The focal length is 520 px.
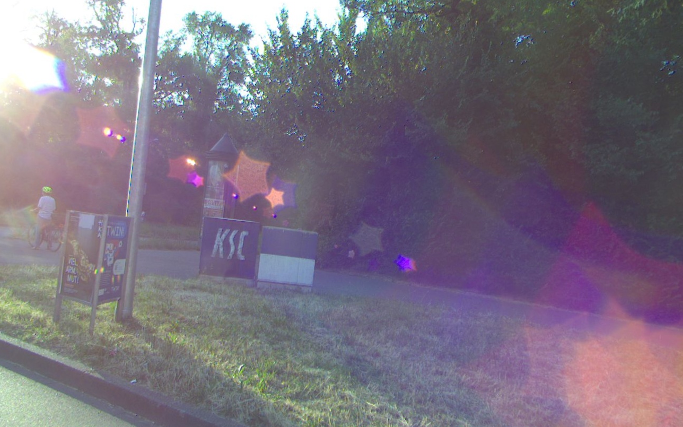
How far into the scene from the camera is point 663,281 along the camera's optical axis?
13.4 m

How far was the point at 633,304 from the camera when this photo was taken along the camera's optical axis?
585 inches

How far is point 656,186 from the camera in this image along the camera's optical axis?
44.6ft

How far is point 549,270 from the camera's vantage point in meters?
14.9

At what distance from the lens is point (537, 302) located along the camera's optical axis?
15391mm

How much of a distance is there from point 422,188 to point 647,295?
6558 mm

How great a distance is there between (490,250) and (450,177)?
7.88 feet

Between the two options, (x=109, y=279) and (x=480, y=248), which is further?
(x=480, y=248)

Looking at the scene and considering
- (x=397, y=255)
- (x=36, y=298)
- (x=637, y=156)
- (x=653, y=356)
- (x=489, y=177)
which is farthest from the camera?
(x=397, y=255)

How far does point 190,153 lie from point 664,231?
44733 millimetres

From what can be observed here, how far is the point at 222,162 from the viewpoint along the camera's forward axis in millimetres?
23870

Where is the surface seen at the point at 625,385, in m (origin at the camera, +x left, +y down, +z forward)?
(-3.07, 1.80, 5.74)

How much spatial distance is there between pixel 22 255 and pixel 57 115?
3136 cm

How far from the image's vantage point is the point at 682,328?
526 inches

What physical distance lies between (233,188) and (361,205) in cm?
871

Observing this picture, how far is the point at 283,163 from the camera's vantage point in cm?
2046

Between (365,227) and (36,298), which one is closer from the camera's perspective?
(36,298)

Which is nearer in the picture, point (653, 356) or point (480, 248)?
point (653, 356)

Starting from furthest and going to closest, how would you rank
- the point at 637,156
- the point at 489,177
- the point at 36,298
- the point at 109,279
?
1. the point at 489,177
2. the point at 637,156
3. the point at 36,298
4. the point at 109,279

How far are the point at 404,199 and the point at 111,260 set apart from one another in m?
12.0

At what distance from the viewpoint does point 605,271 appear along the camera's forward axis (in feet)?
45.3

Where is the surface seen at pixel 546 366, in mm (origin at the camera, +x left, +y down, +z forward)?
(-2427, 1750, 6254)

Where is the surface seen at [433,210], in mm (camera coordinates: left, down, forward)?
(-2886, -86, 16715)
